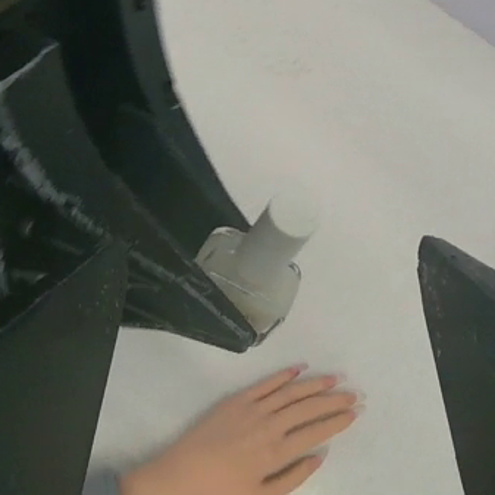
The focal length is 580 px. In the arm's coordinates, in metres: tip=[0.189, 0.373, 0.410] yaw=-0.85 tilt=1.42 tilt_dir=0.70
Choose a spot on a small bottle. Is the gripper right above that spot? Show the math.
Small bottle: at (250, 266)
Where the gripper would land: (255, 297)
Gap right in the picture ≈ -0.003 m
Gap up in the picture ≈ 0.008 m
Picture right, in the arm's axes = (cos(yaw), sin(yaw)) = (cos(-0.85), sin(-0.85)) = (0.660, -0.751)
Picture up, in the arm's axes = (-sin(yaw), cos(yaw)) = (0.751, 0.660)
Move = gap right * picture right + gap up * picture up = -0.003 * (0.660, -0.751) + 0.008 * (0.751, 0.660) = (0.004, 0.008) m
New position = tip + move = (0.189, 0.373) + (0.004, 0.008) = (0.193, 0.381) m
Distance to move = sqrt(0.004^2 + 0.008^2) = 0.009 m
Lined up (within 0.02 m)? 0.009 < 0.02, so yes
